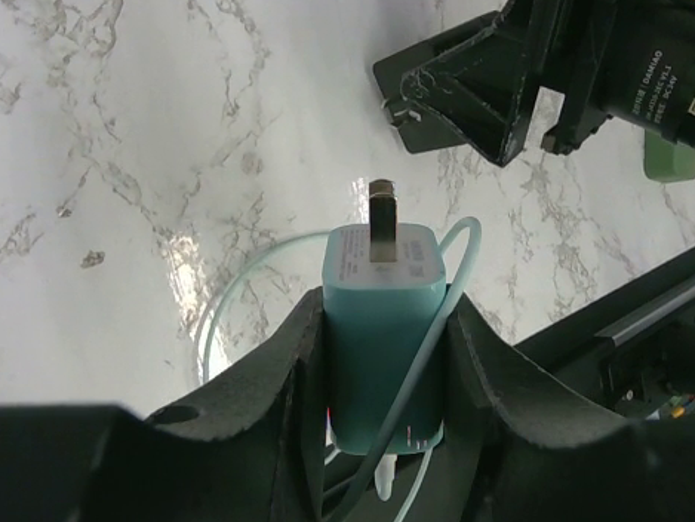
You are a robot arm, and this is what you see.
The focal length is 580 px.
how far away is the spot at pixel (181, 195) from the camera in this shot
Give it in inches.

11.8 inches.

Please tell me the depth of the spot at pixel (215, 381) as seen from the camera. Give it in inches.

3.6 inches.

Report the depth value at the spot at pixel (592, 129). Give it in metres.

0.274 metres.

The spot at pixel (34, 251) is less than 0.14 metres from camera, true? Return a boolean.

False

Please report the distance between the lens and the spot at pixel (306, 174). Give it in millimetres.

336 millimetres.

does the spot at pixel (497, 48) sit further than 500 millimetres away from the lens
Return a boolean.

False

